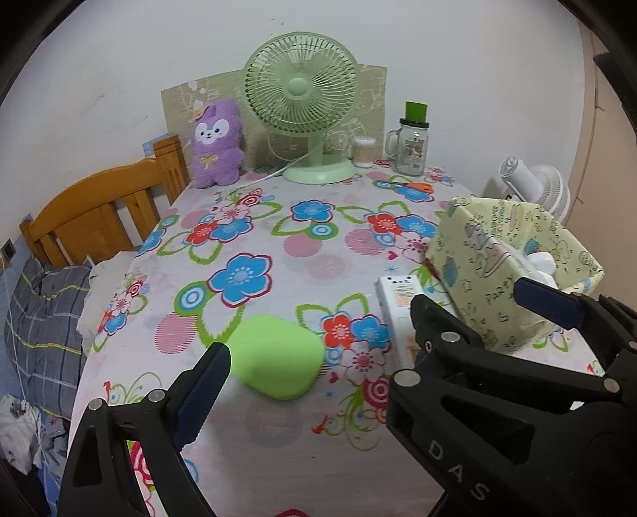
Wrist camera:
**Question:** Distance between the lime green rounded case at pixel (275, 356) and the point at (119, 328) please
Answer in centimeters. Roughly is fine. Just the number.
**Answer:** 22

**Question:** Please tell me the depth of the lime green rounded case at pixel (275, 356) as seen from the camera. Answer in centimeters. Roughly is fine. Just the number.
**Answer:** 21

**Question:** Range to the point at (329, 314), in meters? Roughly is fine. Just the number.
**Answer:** 0.25

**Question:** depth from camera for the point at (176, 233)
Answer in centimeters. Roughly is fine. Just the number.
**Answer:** 38

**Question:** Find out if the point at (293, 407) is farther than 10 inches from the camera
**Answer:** No.

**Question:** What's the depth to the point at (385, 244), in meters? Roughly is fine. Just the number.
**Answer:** 0.33

